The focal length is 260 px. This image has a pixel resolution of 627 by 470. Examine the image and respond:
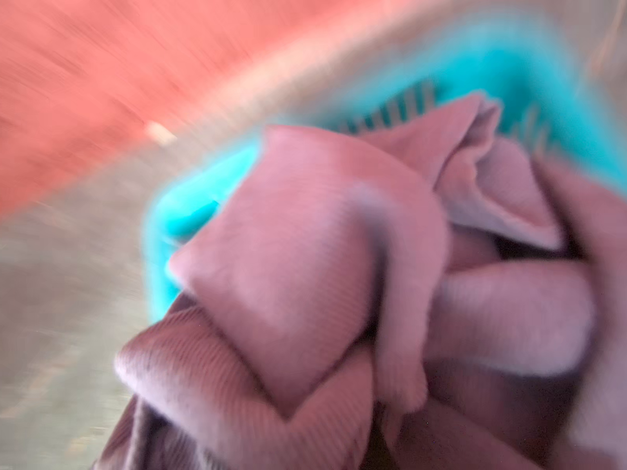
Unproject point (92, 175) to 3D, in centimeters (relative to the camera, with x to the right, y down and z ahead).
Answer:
(-34.8, -8.8, 40.8)

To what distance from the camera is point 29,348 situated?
39.7 centimetres

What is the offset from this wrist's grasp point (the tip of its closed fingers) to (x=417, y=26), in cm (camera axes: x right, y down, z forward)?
(10.3, -24.1, 16.2)

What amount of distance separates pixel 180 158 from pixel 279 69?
16.7cm

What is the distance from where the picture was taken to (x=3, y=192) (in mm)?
452

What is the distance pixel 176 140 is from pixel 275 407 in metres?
0.372

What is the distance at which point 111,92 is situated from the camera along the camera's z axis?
31.9 centimetres

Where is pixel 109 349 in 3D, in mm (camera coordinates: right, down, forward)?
(-264, 138, 341)

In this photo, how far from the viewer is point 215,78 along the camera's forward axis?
33.3cm

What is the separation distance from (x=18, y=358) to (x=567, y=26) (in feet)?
2.522

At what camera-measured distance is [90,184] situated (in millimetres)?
406

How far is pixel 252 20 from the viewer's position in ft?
0.912

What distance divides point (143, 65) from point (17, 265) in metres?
0.409

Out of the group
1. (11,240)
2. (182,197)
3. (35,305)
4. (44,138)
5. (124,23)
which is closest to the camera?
(182,197)

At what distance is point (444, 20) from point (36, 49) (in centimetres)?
40.2

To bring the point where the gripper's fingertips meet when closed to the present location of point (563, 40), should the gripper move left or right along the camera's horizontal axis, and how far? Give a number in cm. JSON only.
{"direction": "right", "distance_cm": 20.5}

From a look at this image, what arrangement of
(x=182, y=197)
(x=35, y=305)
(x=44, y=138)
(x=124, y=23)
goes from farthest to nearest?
1. (x=35, y=305)
2. (x=44, y=138)
3. (x=124, y=23)
4. (x=182, y=197)

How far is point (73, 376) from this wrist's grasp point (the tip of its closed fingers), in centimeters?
43.6

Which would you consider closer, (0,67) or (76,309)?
(0,67)

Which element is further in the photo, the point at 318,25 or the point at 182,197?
the point at 318,25

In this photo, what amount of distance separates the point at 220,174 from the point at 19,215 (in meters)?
0.535

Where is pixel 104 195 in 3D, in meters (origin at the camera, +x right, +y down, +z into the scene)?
(-0.314, -0.055, 0.391)

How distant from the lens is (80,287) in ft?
1.241

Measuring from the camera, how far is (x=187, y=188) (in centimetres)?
19.3

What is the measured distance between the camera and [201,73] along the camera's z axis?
0.323 metres

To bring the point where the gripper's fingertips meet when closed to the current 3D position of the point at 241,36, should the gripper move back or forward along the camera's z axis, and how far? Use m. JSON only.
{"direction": "forward", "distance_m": 0.195}

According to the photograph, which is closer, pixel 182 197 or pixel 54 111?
pixel 182 197
